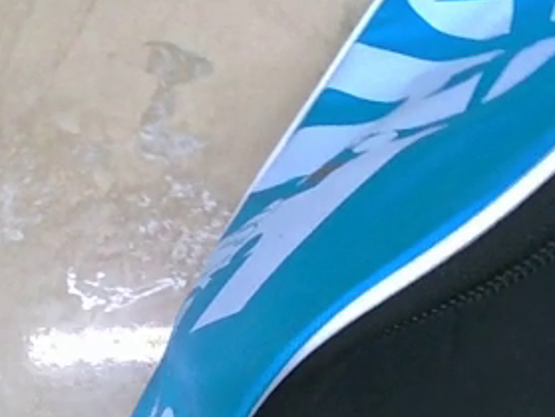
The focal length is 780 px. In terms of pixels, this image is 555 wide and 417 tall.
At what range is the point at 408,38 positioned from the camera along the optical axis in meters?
0.36

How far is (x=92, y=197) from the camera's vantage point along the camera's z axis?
0.36 m

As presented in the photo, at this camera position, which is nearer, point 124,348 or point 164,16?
point 124,348

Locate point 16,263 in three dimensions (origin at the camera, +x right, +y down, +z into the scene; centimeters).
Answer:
(-12.1, 2.5, 35.6)

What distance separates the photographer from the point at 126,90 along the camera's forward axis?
37.3 cm

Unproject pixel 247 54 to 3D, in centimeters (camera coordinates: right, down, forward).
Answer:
(-1.4, -7.0, 37.4)

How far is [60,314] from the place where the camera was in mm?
348

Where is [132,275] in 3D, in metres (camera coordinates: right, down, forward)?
(-0.066, 0.031, 0.351)

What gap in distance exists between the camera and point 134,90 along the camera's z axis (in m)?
0.37

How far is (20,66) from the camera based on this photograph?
380mm

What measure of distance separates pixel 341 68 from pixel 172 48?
3.17 inches

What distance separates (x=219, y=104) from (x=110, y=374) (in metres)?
0.13

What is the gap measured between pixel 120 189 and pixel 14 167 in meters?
0.05

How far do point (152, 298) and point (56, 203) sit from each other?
2.54 inches

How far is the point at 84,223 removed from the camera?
1.176 feet

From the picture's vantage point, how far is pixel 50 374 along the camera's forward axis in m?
0.34

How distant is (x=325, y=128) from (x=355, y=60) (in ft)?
0.12

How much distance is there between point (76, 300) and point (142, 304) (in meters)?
0.03

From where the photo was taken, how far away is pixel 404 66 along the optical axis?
0.35m
